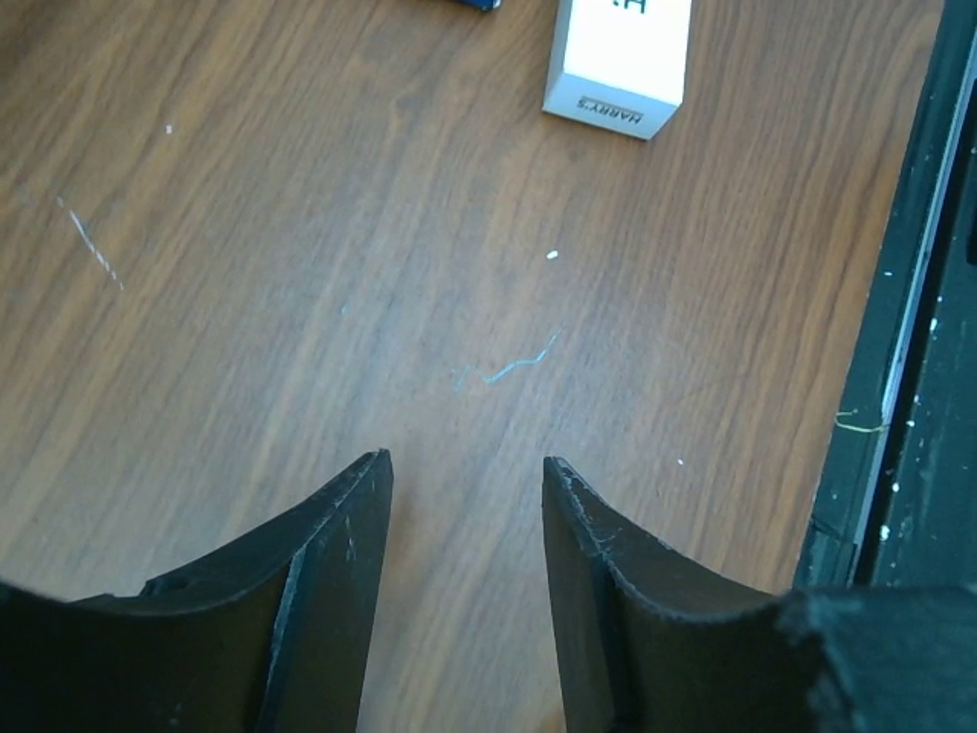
Measured along the approach axis, the fingertips are short of the white box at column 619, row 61 by 19.6 centimeters.
Lining my fingers up with the white box takes a sideways move of 6.3 centimeters right.
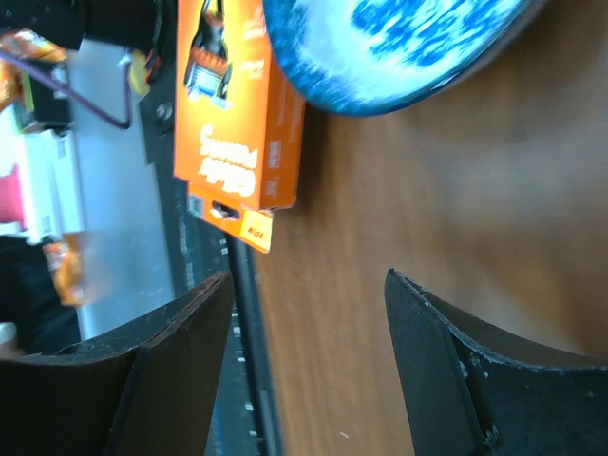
Measured along the approach axis, the fingertips are short of the blue patterned bowl at column 418, row 47 by 7.5 centimeters.
Lining my fingers up with the blue patterned bowl at column 418, row 47 takes a sideways move of 4.5 centimeters right.
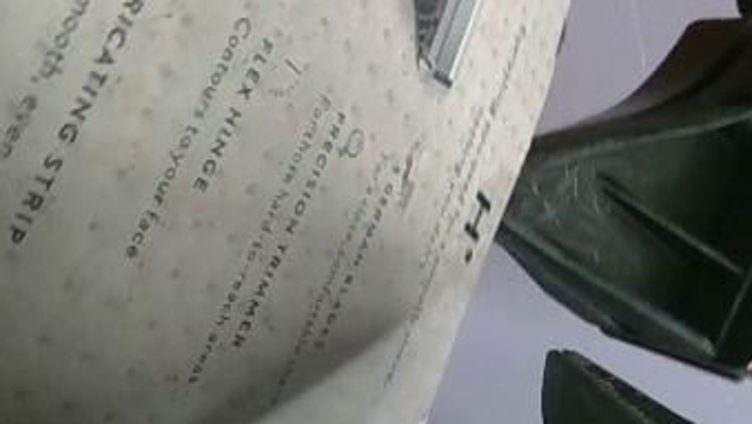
Lining my fingers up with the grey-faced pack at column 65, row 58 takes a sideways move of 1.7 centimeters left.
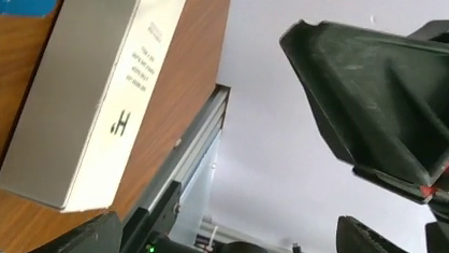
Lining my fingers up with the white razor box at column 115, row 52 takes a sideways move of 4.9 centimeters left.
